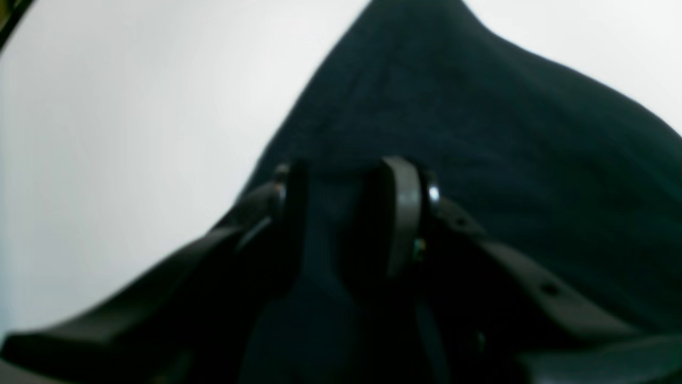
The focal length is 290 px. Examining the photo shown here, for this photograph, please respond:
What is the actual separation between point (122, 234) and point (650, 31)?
0.918 ft

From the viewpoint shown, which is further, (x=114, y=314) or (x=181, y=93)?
(x=181, y=93)

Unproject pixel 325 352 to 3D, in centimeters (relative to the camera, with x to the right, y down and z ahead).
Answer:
(-0.8, 6.0, 11.0)

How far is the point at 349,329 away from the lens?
0.368ft

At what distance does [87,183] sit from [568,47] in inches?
9.71

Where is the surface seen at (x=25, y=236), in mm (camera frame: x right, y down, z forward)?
(-149, 19, 131)

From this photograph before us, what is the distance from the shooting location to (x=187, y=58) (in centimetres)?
15.1

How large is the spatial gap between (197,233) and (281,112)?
6.8 centimetres

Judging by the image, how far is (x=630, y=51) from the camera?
14.4cm

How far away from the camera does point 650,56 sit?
143mm

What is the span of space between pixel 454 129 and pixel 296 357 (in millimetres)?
117

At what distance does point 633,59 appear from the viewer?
0.143 m

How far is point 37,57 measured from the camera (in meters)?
0.155

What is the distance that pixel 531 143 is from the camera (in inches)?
5.22

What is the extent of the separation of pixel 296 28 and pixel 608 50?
16.0 centimetres

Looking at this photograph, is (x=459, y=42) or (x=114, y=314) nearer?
(x=114, y=314)

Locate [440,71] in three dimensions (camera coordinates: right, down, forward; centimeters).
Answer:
(4.6, -6.0, 14.1)

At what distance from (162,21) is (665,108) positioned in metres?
0.261

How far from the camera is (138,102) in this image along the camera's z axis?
14.6 centimetres

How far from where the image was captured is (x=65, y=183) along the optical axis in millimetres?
137

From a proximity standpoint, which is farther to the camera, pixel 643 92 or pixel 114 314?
pixel 643 92
